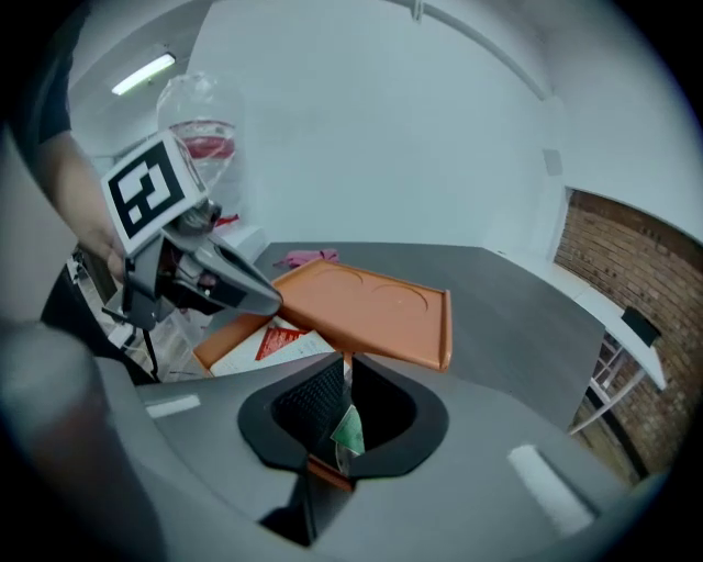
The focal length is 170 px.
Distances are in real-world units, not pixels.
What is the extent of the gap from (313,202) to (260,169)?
0.776 ft

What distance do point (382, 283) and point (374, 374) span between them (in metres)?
0.18

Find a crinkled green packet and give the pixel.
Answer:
(348, 430)

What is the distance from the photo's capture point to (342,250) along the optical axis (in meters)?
0.60

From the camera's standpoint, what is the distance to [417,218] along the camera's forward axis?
0.70 m

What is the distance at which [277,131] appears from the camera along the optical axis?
0.46 metres

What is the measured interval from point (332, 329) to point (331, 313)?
0.072ft

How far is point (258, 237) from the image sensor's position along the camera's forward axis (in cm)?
50.6

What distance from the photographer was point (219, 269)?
0.362 feet

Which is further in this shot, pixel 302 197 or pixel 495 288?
pixel 302 197

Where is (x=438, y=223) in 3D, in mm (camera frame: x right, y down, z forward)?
(416, -235, 723)

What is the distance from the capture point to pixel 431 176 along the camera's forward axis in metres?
0.62

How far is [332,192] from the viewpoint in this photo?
59.9 cm

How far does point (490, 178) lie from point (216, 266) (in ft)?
3.63

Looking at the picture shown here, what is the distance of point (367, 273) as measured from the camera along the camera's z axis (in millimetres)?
282

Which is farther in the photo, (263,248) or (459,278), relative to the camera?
(263,248)

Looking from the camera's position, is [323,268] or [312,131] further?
[312,131]

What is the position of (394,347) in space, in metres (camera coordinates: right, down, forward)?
(0.042, 0.072, 0.151)
